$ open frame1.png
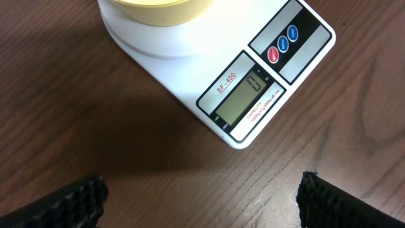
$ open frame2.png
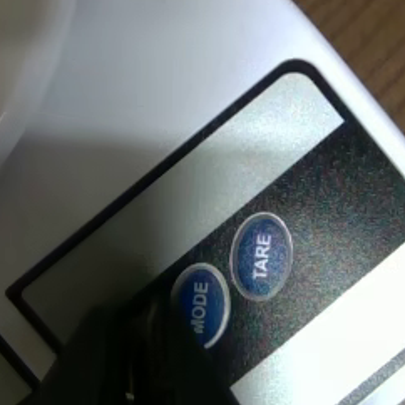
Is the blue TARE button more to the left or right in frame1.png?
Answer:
right
